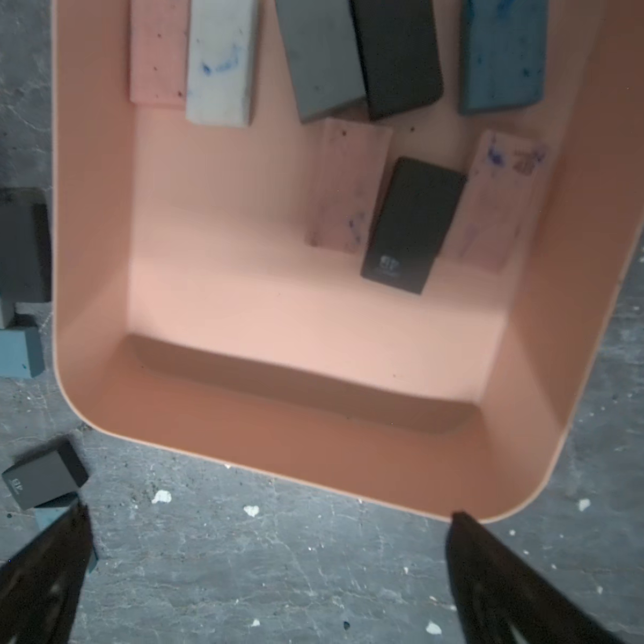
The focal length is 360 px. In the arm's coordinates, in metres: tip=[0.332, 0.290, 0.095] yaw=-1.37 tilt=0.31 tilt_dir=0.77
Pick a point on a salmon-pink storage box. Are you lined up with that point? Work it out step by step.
Salmon-pink storage box: pixel (88, 222)
Going straight down, the gripper lands at: (305, 396)
Error right in the image ≈ -0.085 m
Error up in the image ≈ 0.077 m
Image right, in the arm's axes = (cos(yaw), sin(yaw)) = (cos(-1.37), sin(-1.37)) = (0.199, -0.980)
Image up, in the arm's axes = (-sin(yaw), cos(yaw)) = (0.980, 0.199)
Move = error right × image right + error up × image up = -0.085 × (0.199, -0.980) + 0.077 × (0.980, 0.199) = (0.059, 0.099) m
Target = tip + move = (0.332, 0.290) + (0.059, 0.099) = (0.391, 0.389) m
Length of the move = √(0.059² + 0.099²) = 0.115 m
Lined up (within 0.02 m)? 0.115 ≥ 0.02, so no
